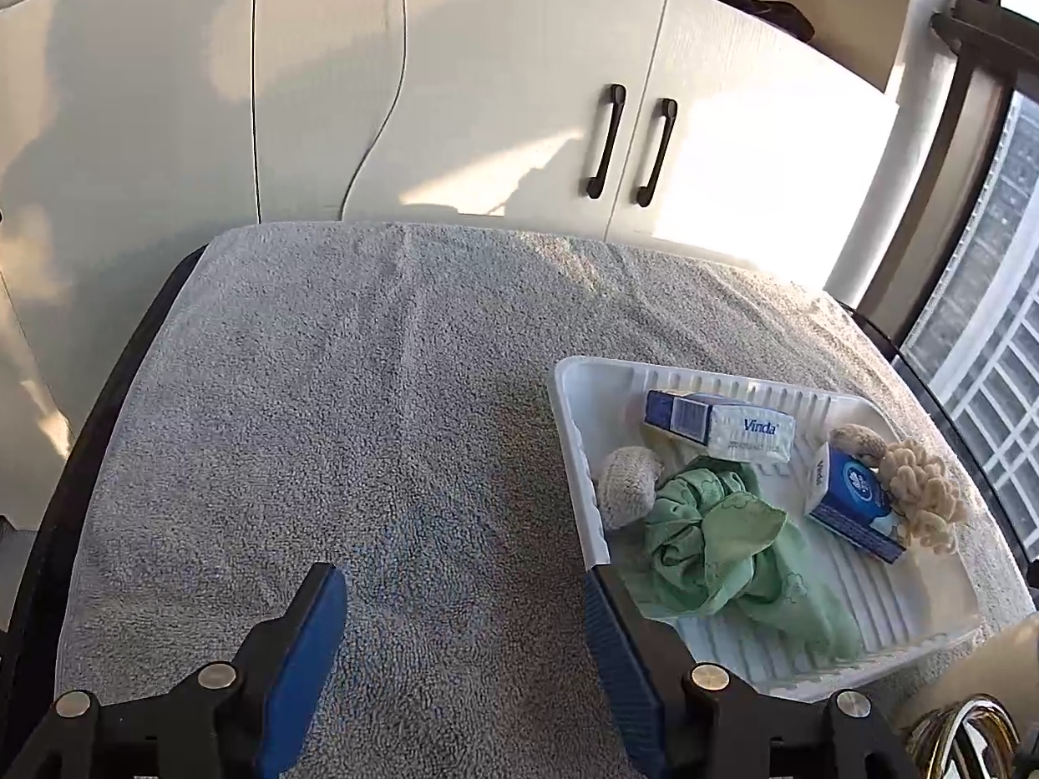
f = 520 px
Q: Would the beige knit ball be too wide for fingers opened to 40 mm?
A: no
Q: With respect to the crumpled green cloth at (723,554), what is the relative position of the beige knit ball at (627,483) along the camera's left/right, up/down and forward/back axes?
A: left: 27 mm / up: 25 mm / forward: 40 mm
